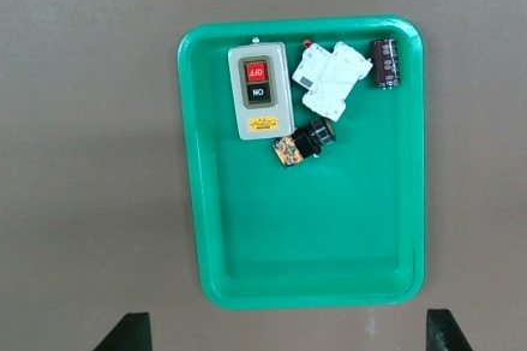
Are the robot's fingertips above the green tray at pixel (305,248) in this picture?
No.
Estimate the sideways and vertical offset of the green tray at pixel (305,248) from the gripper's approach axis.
Left by 0.9 cm and down by 10.1 cm.
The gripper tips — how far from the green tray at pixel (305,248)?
~41.0 cm.
